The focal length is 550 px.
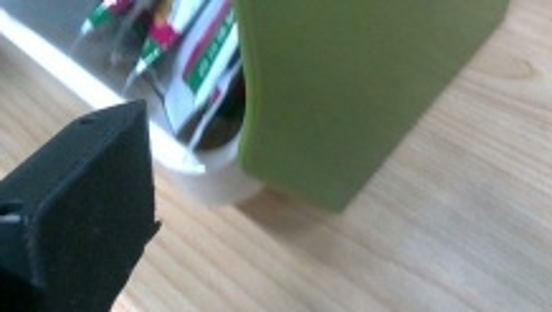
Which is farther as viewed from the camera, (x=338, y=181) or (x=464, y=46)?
(x=464, y=46)

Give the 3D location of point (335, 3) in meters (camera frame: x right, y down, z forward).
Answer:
(0.013, -0.033, 0.117)

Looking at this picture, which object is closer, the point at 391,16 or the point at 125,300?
the point at 391,16

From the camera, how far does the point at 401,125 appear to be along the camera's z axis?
189 millimetres

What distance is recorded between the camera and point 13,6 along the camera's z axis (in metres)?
0.168

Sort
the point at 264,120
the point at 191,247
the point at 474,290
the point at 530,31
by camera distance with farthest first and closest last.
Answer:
the point at 530,31, the point at 191,247, the point at 474,290, the point at 264,120

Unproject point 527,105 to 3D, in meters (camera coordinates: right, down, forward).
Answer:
(0.095, -0.019, 0.200)

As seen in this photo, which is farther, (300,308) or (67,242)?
(300,308)

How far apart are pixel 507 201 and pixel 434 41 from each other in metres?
0.059

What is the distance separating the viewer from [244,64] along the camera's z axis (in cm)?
10.7

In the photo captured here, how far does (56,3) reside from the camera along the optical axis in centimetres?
17.2

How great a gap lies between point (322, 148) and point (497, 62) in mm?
107

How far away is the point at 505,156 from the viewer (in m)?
0.190

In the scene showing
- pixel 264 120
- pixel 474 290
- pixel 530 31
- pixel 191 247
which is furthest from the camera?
pixel 530 31

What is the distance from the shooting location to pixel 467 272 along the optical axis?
0.169 m

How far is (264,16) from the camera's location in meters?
0.101

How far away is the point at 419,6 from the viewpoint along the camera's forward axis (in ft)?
0.497

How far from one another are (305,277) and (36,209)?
0.405ft

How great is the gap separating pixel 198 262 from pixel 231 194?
57mm

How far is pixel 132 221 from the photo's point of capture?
87 millimetres

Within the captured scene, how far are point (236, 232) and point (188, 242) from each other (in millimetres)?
16

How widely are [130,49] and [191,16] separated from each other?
2.3 centimetres

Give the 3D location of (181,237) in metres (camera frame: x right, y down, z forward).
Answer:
(-0.032, 0.027, 0.193)
